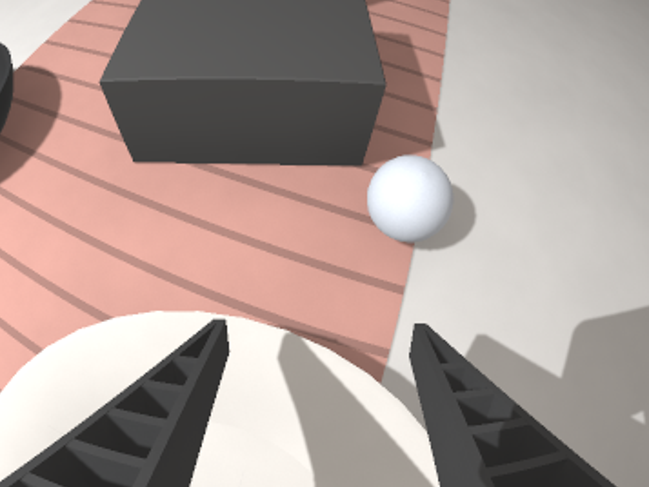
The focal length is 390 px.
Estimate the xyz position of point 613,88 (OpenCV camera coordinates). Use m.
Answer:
(0.272, -0.131, 0.277)

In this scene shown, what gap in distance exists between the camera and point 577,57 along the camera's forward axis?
289 mm

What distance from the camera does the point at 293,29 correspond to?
0.160 metres

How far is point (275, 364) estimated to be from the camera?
142 millimetres

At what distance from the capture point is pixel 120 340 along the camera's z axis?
0.135 metres

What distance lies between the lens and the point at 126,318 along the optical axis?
136mm

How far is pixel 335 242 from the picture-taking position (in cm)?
18.5

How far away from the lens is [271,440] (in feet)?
0.466

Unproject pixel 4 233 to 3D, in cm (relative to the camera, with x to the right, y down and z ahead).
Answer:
(-17.1, 0.3, 16.3)

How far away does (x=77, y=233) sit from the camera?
17.0cm

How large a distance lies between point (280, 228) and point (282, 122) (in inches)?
1.94
